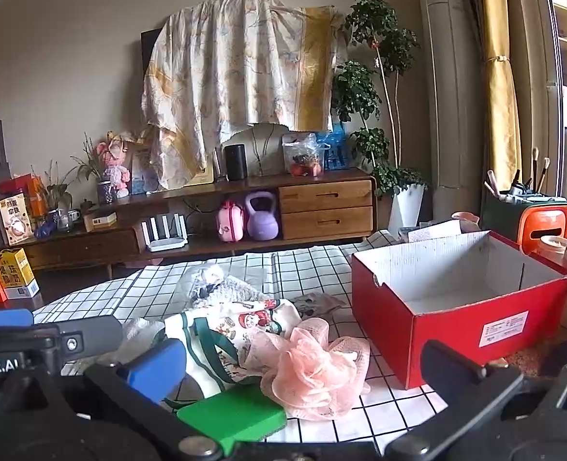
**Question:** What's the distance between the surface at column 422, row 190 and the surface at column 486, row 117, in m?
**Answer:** 0.579

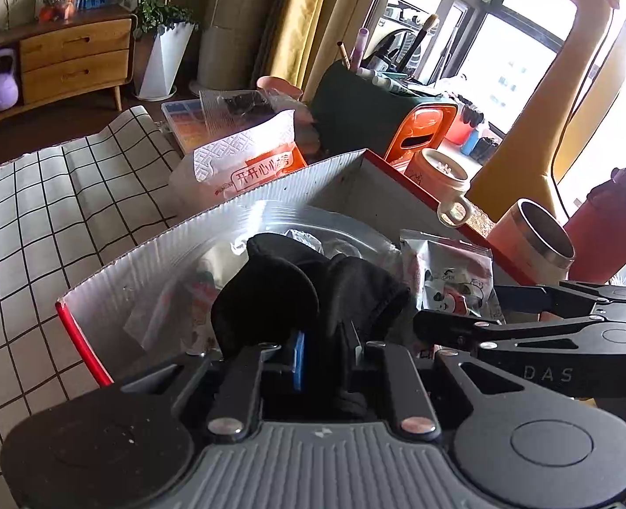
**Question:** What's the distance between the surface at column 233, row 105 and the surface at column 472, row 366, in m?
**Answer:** 0.409

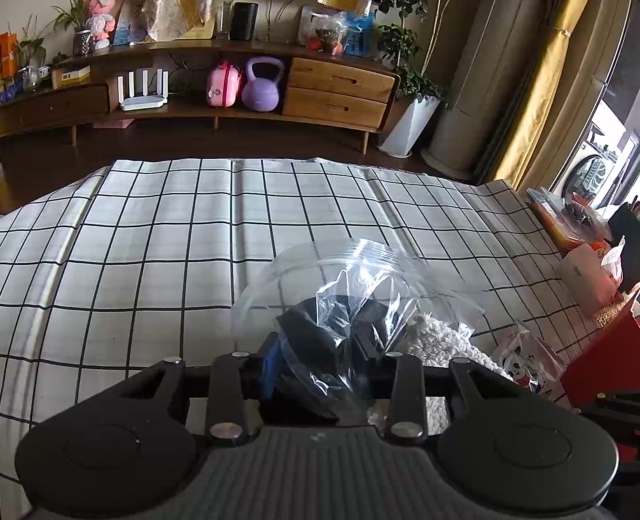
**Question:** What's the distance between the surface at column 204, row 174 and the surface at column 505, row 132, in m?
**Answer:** 1.573

